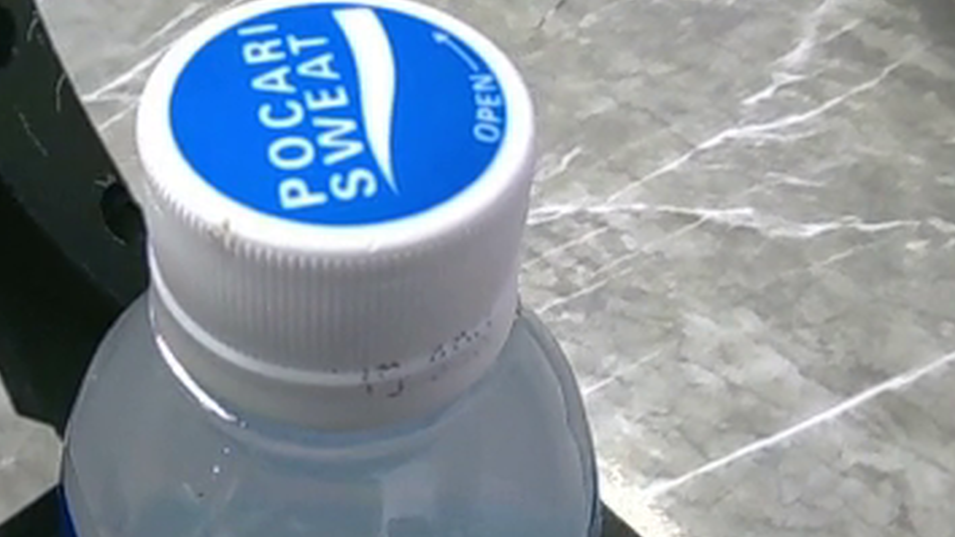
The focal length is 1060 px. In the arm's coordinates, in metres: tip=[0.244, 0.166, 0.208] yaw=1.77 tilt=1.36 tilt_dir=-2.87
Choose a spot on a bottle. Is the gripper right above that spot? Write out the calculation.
Bottle: at (330, 476)
Where the gripper would land: (327, 480)
Gap right in the picture: about 0.020 m
Gap up in the picture: about -0.019 m
Picture right, in the arm's axes = (cos(yaw), sin(yaw)) = (cos(1.77), sin(1.77)) = (-0.198, 0.980)
Picture up, in the arm's axes = (-sin(yaw), cos(yaw)) = (-0.980, -0.198)
Move = gap right * picture right + gap up * picture up = 0.020 * (-0.198, 0.980) + (-0.019) * (-0.980, -0.198) = (0.015, 0.023) m
Target = tip + move = (0.244, 0.166) + (0.015, 0.023) = (0.259, 0.189) m
Distance to move = sqrt(0.015^2 + 0.023^2) = 0.027 m
Lined up (within 0.02 m)? 0.027 >= 0.02, so no
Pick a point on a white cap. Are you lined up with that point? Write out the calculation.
White cap: at (335, 144)
Where the gripper would land: (327, 480)
Gap right in the picture: about 0.028 m
Gap up in the picture: about -0.002 m
Picture right, in the arm's axes = (cos(yaw), sin(yaw)) = (cos(1.77), sin(1.77)) = (-0.198, 0.980)
Picture up, in the arm's axes = (-sin(yaw), cos(yaw)) = (-0.980, -0.198)
Move = gap right * picture right + gap up * picture up = 0.028 * (-0.198, 0.980) + (-0.002) * (-0.980, -0.198) = (-0.004, 0.028) m
Target = tip + move = (0.244, 0.166) + (-0.004, 0.028) = (0.240, 0.194) m
Distance to move = sqrt((-0.004)^2 + 0.028^2) = 0.028 m
Lined up (within 0.02 m)? 0.028 >= 0.02, so no
